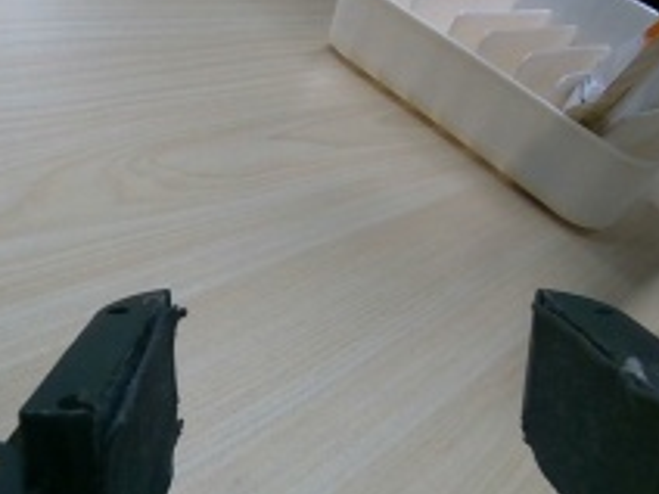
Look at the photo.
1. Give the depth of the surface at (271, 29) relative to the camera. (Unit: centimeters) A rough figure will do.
45 centimeters
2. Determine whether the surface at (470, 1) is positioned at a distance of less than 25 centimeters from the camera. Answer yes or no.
No
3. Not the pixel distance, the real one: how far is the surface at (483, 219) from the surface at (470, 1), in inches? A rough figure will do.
7 inches
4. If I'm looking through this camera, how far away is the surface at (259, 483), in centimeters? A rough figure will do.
18 centimeters
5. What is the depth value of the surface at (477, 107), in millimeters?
388 millimeters
